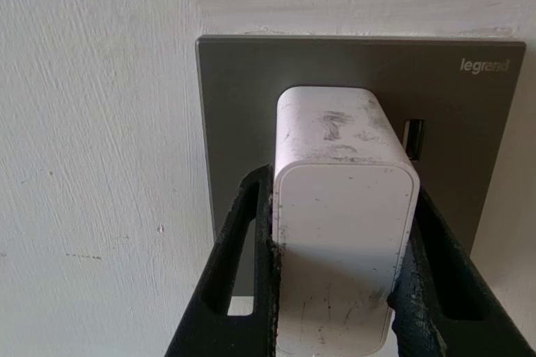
<question>Hey, how wide's the white adapter at (x=346, y=177) (inches)?</question>
<answer>1.1 inches</answer>
<question>For the white adapter at (x=346, y=177) and the dark grey square wall socket at (x=441, y=80), whose distance to the camera is larger?</question>
<answer>the dark grey square wall socket</answer>
<question>How long is the white adapter at (x=346, y=177) please (inches)?</question>
<answer>2.7 inches</answer>
